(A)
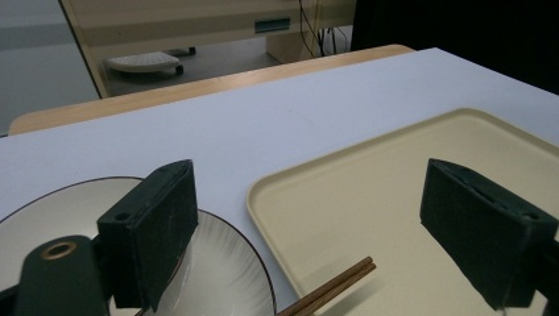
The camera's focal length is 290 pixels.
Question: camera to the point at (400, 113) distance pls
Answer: 41.3 centimeters

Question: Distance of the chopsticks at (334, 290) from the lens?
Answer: 18.2 centimeters

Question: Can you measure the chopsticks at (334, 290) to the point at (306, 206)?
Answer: 9.8 centimeters

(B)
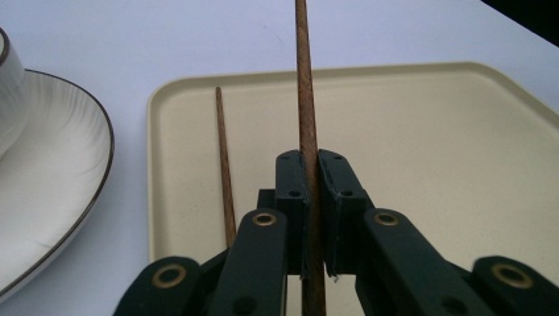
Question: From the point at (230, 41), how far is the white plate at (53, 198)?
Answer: 22.3 centimeters

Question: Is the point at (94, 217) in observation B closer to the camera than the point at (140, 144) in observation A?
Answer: Yes

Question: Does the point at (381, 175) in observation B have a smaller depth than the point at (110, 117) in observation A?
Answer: Yes

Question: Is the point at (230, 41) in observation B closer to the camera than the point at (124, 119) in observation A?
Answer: Yes

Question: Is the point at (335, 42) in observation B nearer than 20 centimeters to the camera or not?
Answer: No

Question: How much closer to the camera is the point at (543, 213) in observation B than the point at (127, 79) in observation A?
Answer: 146.9 centimeters

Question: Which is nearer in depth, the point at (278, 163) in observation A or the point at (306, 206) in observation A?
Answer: The point at (306, 206) in observation A

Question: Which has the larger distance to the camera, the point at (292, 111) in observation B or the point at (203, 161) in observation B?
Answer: The point at (292, 111) in observation B

